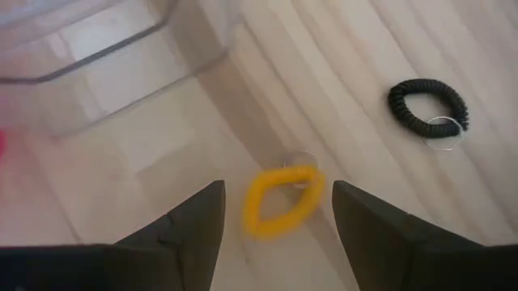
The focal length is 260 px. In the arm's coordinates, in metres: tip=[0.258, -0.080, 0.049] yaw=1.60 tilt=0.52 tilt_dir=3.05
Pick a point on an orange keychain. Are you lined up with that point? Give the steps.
Orange keychain: pixel (265, 229)
Going straight down, the gripper lands at: (268, 190)
Error right in the image ~ -0.002 m
Error up in the image ~ -0.024 m
Image right, in the arm's axes = (cos(yaw), sin(yaw)) = (cos(1.60), sin(1.60)) = (-0.029, 1.000)
Image up, in the arm's axes = (-sin(yaw), cos(yaw)) = (-1.000, -0.029)
Move = error right * image right + error up * image up = -0.002 * (-0.029, 1.000) + (-0.024) * (-1.000, -0.029) = (0.024, -0.001) m
Target = tip + move = (0.258, -0.080) + (0.024, -0.001) = (0.282, -0.081) m
Distance to move = sqrt(0.024**2 + (-0.001)**2) = 0.024 m
Lined up (within 0.02 m)? 0.024 >= 0.02, so no
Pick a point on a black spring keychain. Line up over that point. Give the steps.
Black spring keychain: pixel (416, 86)
Going straight down, the gripper lands at: (268, 190)
Error right in the image ~ 0.105 m
Error up in the image ~ 0.070 m
Image right, in the arm's axes = (cos(yaw), sin(yaw)) = (cos(1.60), sin(1.60)) = (-0.029, 1.000)
Image up, in the arm's axes = (-sin(yaw), cos(yaw)) = (-1.000, -0.029)
Move = error right * image right + error up * image up = 0.105 * (-0.029, 1.000) + 0.070 * (-1.000, -0.029) = (-0.073, 0.103) m
Target = tip + move = (0.258, -0.080) + (-0.073, 0.103) = (0.185, 0.023) m
Distance to move = sqrt((-0.073)**2 + 0.103**2) = 0.126 m
Lined up before moving (within 0.02 m)? 0.126 >= 0.02, so no
